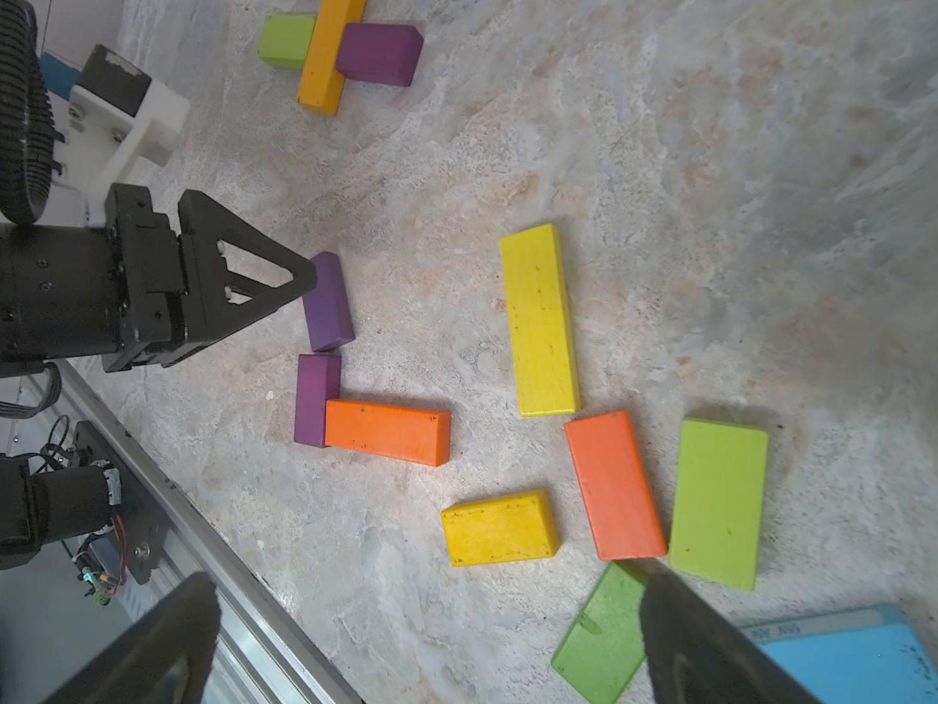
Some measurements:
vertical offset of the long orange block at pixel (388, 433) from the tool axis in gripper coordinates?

The gripper should go 0.080 metres down.

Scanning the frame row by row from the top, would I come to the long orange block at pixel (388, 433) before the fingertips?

Yes.

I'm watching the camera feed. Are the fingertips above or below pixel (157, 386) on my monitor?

The fingertips appear below pixel (157, 386) in the photo.

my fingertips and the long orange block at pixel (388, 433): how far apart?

It's 0.179 metres.

